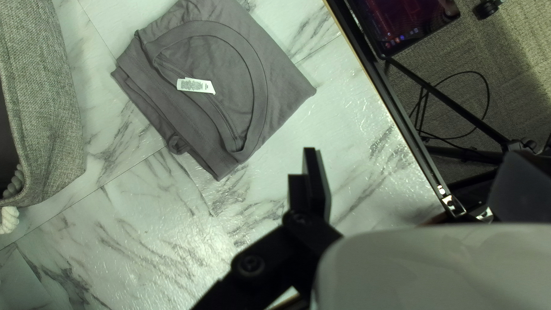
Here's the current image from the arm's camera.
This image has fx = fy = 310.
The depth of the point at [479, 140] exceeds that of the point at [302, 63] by 90 cm.
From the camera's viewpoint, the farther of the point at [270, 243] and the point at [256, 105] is the point at [256, 105].
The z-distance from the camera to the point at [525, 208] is 13 cm.
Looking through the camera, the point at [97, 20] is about 48 cm away.
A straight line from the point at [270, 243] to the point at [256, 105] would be 37 cm long.
